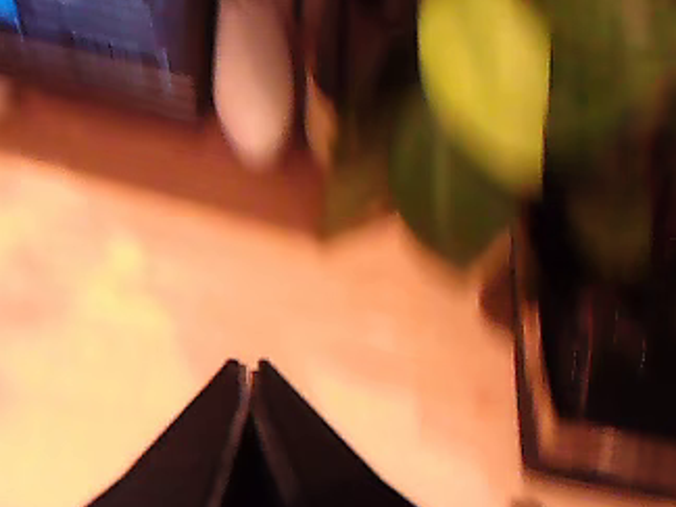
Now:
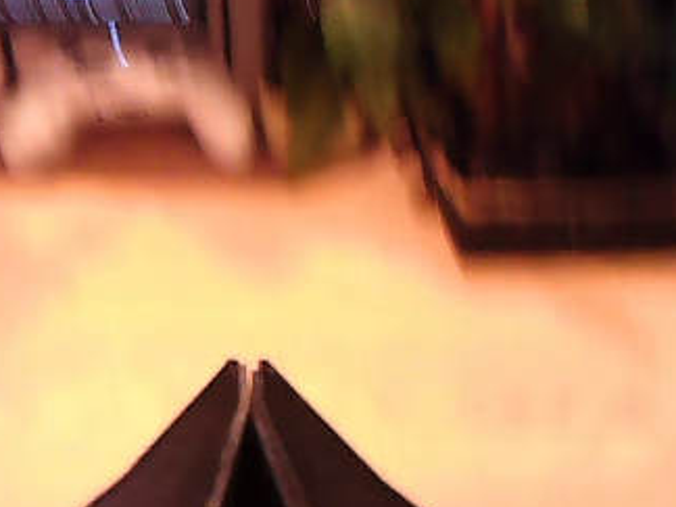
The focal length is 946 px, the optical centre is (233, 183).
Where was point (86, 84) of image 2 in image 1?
hidden
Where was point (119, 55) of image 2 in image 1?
out of view
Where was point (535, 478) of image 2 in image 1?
out of view
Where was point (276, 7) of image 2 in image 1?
out of view
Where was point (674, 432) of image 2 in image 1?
out of view
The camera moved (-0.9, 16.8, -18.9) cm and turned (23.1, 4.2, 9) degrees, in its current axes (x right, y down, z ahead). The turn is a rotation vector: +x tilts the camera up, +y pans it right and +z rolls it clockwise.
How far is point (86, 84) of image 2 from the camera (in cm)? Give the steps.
Match in image 1: hidden, so can't triangulate
Estimated depth ≈ 59.0 cm
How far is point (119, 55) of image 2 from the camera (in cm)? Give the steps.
Match in image 1: out of view, so can't triangulate
Estimated depth ≈ 59.3 cm
